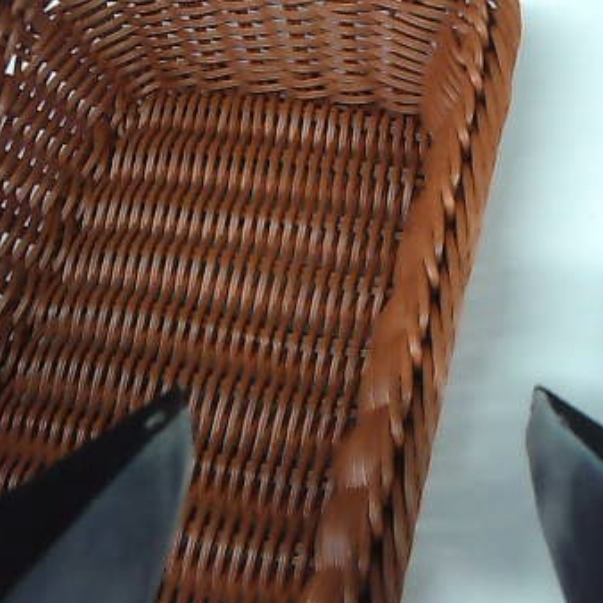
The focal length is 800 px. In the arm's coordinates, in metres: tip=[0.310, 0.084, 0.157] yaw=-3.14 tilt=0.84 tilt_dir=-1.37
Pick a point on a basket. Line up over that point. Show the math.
Basket: pixel (222, 186)
Spot straight below the gripper: (445, 521)
Error right in the picture ≈ -0.079 m
Error up in the picture ≈ 0.121 m
Picture right, in the arm's axes = (cos(yaw), sin(yaw)) = (cos(-3.14), sin(-3.14)) = (-1.000, -0.002)
Picture up, in the arm's axes = (-sin(yaw), cos(yaw)) = (0.002, -1.000)
Move = error right × picture right + error up × picture up = -0.079 × (-1.000, -0.002) + 0.121 × (0.002, -1.000) = (0.079, -0.121) m
Goal = tip + move = (0.310, 0.084) + (0.079, -0.121) = (0.389, -0.037) m
Length of the move = √(0.079² + (-0.121)²) = 0.145 m
Lined up before moving (within 0.02 m)? 0.145 ≥ 0.02, so no
